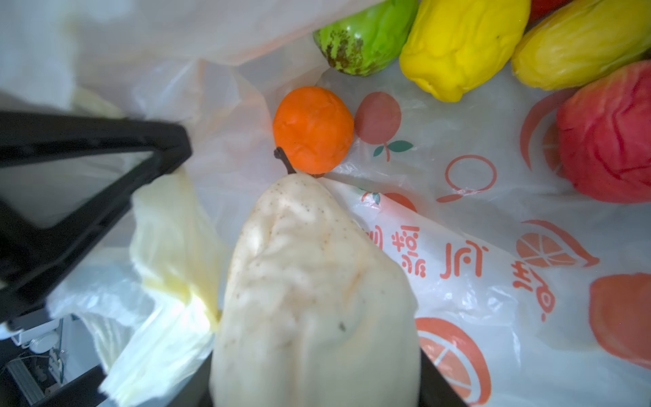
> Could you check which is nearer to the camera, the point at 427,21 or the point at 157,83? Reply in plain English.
Pretty sure it's the point at 157,83.
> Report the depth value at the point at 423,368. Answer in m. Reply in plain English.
Its depth is about 0.064 meters.
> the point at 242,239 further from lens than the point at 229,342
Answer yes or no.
yes
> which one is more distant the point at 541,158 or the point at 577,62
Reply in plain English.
The point at 541,158 is deeper.
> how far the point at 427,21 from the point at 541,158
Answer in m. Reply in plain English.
Around 0.127 meters.
